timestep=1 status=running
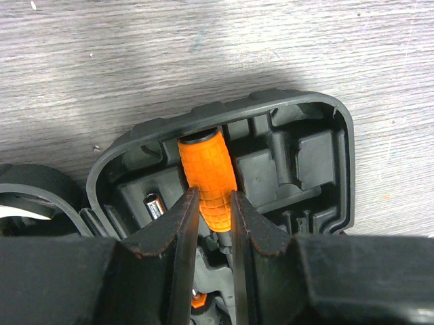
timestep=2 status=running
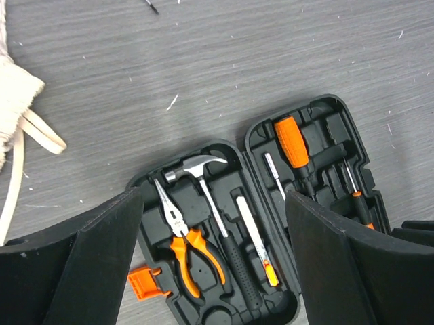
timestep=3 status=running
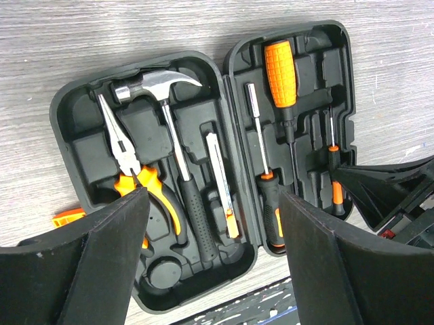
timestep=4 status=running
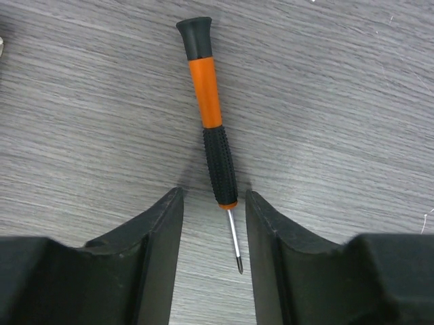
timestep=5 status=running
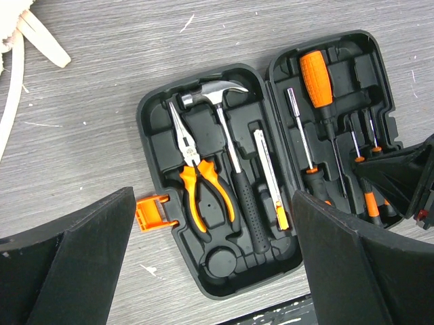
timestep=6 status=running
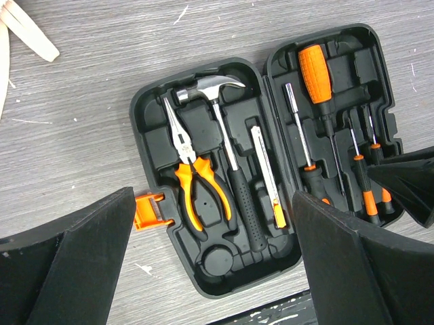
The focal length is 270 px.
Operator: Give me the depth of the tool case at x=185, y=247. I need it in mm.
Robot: 292 millimeters
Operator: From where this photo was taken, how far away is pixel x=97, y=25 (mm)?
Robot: 271 millimeters
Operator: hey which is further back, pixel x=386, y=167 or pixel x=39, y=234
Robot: pixel x=386, y=167
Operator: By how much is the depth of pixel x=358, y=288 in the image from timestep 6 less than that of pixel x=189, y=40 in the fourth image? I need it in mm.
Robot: 34 millimeters
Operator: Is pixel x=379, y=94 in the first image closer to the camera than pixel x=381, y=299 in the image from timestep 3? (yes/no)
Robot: no
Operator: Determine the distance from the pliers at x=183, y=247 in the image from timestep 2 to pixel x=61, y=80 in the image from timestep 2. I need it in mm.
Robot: 238 millimeters
